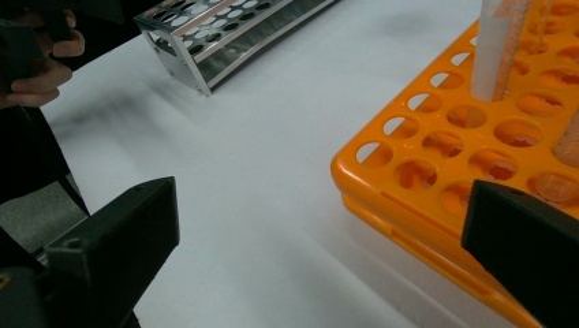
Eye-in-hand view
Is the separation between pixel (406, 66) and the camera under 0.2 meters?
no

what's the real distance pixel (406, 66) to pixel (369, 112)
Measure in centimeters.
about 6.6 centimeters

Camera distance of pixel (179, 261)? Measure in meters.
about 0.195 meters

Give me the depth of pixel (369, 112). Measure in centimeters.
about 23.8 centimeters

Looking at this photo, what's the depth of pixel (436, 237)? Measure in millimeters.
about 116 millimeters

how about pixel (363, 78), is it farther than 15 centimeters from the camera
yes

